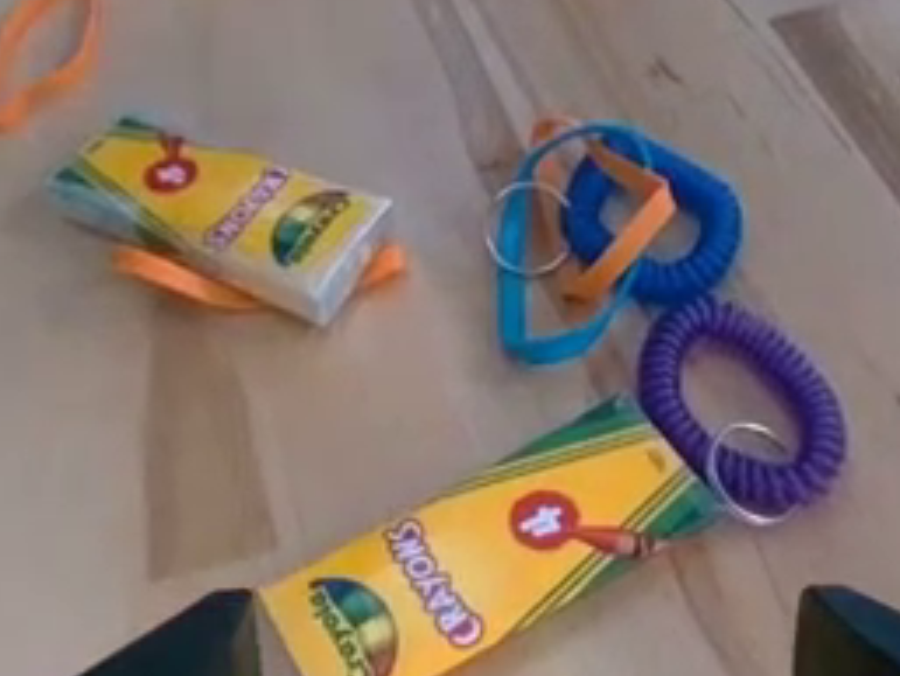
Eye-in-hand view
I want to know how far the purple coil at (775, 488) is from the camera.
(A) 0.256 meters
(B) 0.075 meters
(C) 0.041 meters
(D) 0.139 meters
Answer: (A) 0.256 meters
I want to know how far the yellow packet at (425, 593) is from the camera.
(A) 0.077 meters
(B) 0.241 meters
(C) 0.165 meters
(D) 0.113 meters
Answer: (B) 0.241 meters
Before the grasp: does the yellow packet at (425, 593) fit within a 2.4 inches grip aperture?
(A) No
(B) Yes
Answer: (B) Yes
